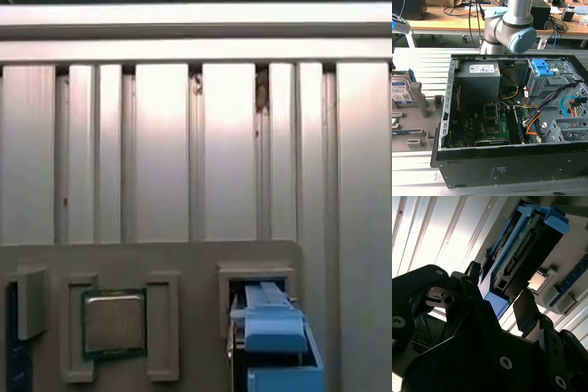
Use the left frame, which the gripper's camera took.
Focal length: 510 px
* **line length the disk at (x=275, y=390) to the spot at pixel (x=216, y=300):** 6.0 inches
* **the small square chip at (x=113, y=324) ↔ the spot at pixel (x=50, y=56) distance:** 6.3 inches
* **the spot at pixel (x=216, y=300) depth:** 11.2 inches
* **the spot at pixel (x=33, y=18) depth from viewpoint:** 12.2 inches
